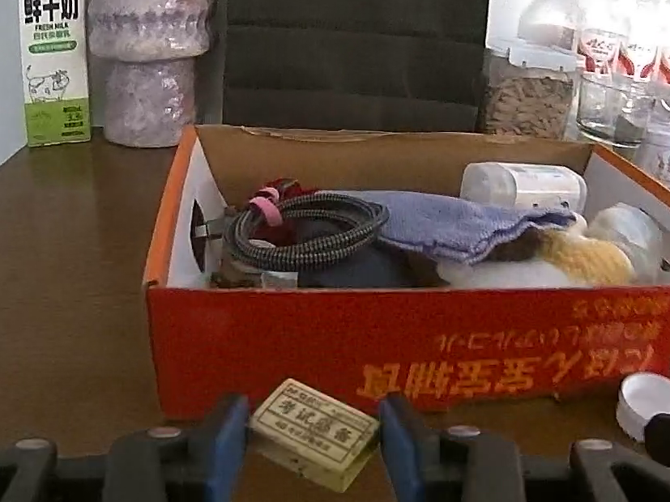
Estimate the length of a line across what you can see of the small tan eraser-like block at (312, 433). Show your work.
Physical size ≈ 2.1 cm
Edge pixels: (294, 472), (331, 396)
Apparent size = √((331 - 294)² + (472 - 396)²) = 85 px
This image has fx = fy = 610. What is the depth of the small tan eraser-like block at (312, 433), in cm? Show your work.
Depth = focal length × physical size / apparent size = 610 × 2.1 / 85 = 15.1 cm
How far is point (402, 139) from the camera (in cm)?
43.8
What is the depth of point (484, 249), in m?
0.28
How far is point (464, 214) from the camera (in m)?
0.32
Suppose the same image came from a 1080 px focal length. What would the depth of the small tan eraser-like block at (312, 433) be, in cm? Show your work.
Depth = focal length × physical size / apparent size = 1080 × 2.1 / 85 = 26.7 cm
